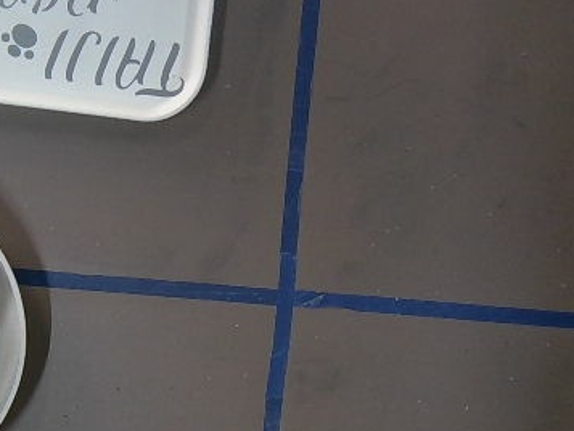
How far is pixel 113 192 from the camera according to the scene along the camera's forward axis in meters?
0.439

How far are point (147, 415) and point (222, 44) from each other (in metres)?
0.227

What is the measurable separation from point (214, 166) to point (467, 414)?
21.7 cm

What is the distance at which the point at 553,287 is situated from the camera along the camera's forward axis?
469mm

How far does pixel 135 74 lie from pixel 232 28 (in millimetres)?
62

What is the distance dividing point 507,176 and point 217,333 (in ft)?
0.646

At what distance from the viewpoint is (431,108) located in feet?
1.500

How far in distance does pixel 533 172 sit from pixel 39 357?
31.7 cm

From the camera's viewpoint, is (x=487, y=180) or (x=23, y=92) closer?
(x=23, y=92)

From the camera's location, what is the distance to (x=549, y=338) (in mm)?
470

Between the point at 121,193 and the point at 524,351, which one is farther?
the point at 524,351

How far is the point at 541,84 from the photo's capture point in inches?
18.26

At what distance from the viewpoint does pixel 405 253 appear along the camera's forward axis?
459 millimetres

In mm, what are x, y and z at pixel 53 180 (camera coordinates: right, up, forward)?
(-138, 21, 435)

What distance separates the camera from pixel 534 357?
18.49 inches

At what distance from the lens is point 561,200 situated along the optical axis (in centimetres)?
46.8

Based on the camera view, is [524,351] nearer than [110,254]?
No

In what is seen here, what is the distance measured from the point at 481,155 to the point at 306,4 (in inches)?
5.37

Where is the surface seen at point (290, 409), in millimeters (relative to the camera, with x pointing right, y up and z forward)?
(2, -119, 454)

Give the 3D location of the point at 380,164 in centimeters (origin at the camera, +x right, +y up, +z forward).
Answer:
(5.5, 3.0, 45.5)

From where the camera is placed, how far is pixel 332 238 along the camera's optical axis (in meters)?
0.454
